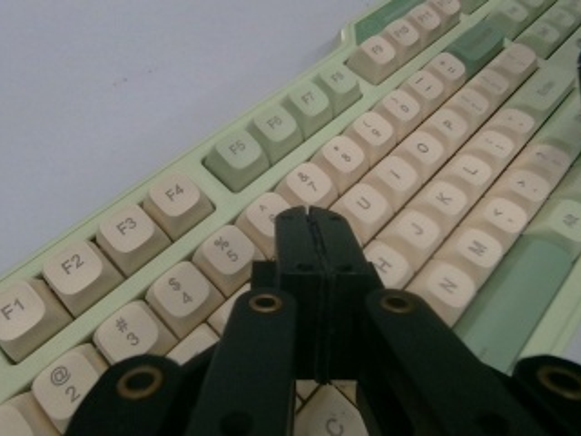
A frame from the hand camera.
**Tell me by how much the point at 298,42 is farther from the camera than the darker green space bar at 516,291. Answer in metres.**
The point at 298,42 is farther by 0.107m.

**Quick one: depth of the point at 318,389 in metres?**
I'd say 0.104m.

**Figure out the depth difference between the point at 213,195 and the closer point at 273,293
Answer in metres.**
Roughly 0.069m farther from the camera.

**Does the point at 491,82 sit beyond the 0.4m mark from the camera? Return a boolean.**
false

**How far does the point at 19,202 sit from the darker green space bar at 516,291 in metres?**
It comes to 0.196m.

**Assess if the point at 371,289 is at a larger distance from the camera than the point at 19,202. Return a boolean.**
false

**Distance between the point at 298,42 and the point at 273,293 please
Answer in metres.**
They're about 0.205m apart.

